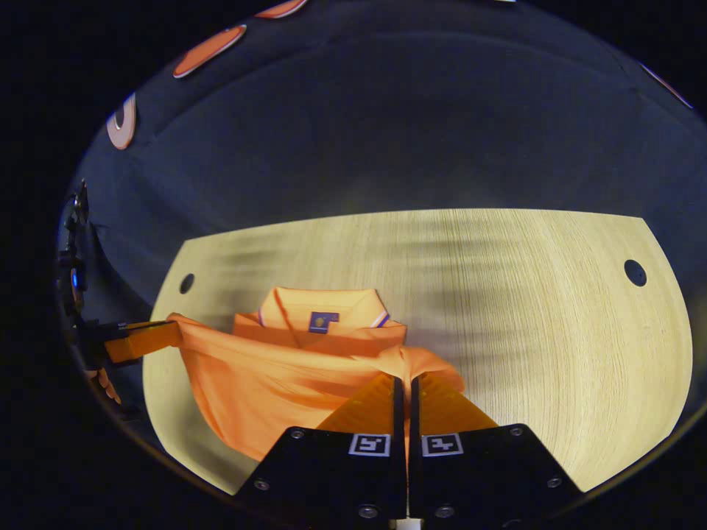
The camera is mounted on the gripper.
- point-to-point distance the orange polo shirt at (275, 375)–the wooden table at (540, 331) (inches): 12.2
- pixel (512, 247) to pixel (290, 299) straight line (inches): 12.5
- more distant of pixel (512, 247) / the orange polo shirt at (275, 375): pixel (512, 247)
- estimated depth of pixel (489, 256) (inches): 10.9
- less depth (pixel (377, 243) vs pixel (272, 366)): pixel (272, 366)
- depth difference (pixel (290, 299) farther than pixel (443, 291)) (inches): 1.9
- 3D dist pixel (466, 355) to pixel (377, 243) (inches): 8.4
